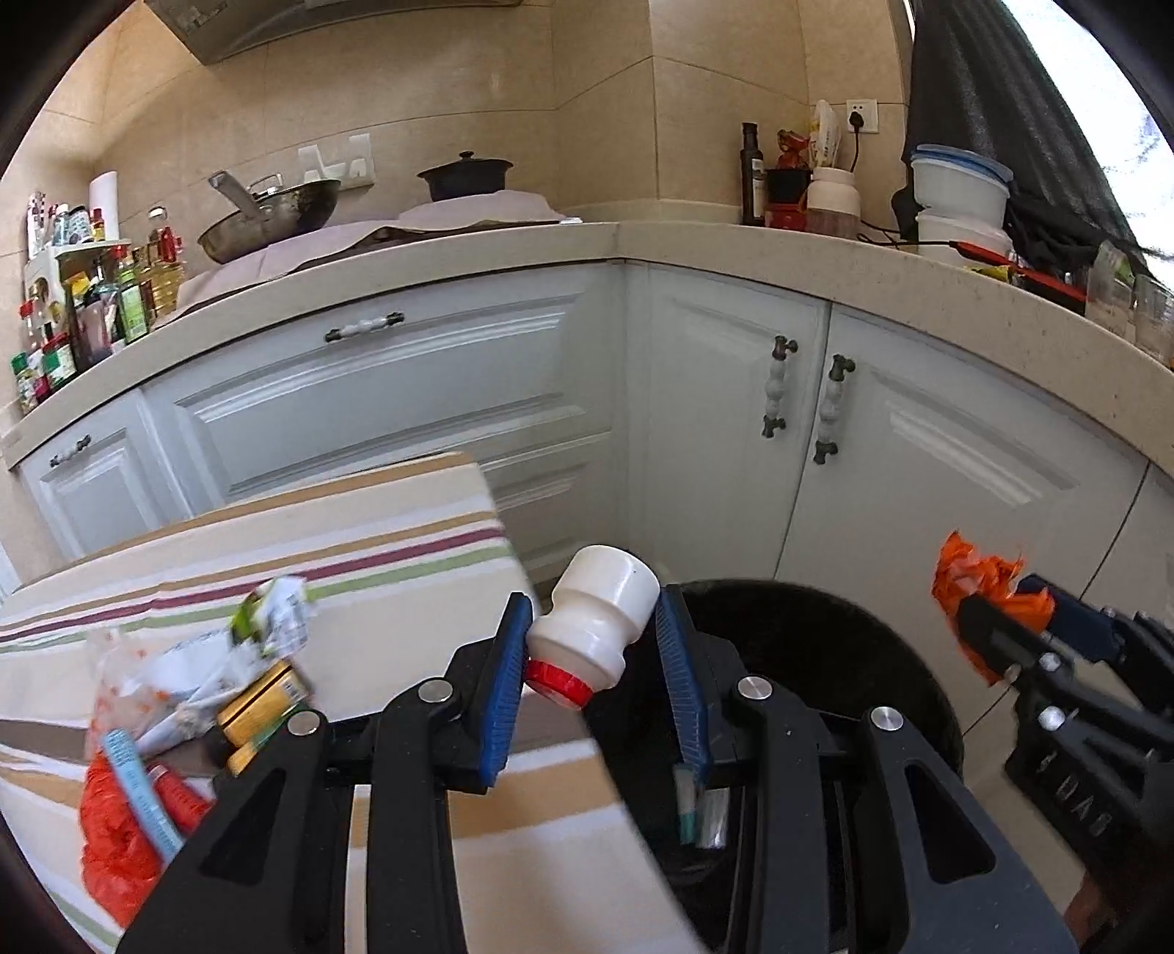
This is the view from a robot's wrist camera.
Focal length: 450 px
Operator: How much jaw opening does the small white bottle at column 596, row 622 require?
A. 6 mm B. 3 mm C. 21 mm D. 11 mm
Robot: C.
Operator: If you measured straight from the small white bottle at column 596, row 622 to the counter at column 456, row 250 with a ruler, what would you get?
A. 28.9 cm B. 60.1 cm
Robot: B.
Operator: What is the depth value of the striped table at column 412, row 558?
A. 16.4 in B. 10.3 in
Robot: B.
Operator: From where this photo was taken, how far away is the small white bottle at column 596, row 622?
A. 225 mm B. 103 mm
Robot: B.
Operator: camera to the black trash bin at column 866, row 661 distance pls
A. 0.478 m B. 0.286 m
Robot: B.
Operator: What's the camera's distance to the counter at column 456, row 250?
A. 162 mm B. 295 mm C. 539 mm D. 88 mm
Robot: C.
